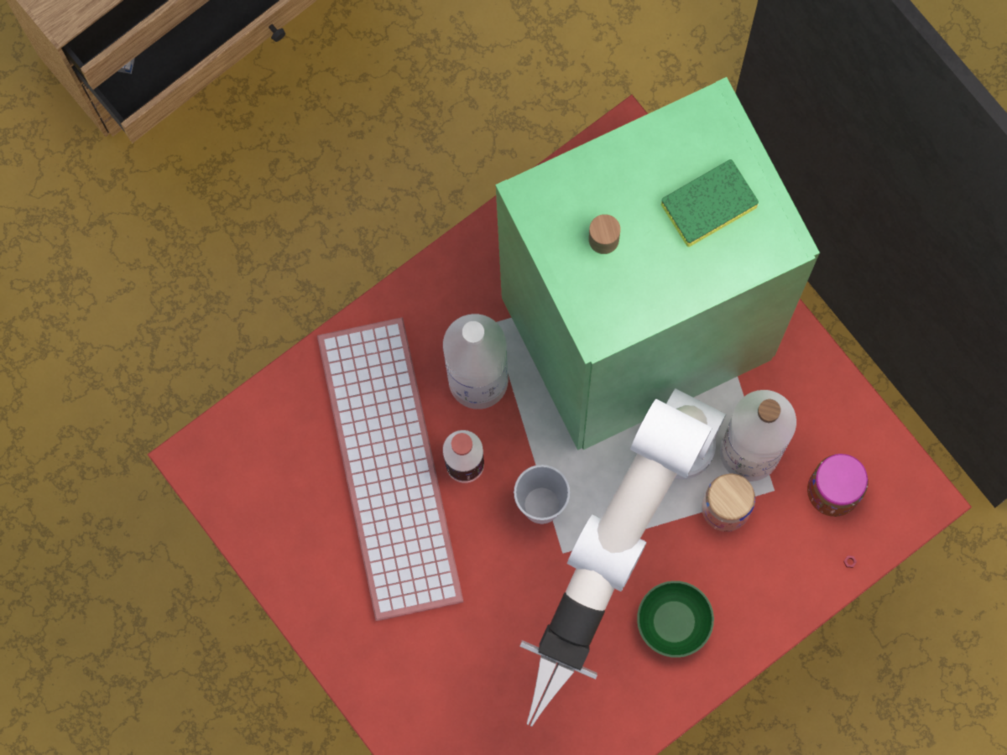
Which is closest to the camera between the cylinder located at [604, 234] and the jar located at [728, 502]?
The cylinder sits closer.
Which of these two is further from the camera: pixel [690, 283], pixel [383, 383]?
Pixel [383, 383], I'd say.
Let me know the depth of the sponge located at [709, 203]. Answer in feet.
The camera is 10.0 ft from the sponge located at [709, 203].
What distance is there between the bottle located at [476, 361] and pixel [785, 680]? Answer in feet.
That's roughly 4.4 ft.
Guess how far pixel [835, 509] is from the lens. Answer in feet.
It's roughly 11.6 ft from the lens.
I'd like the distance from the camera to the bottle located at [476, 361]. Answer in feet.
I'd estimate 11.1 ft.
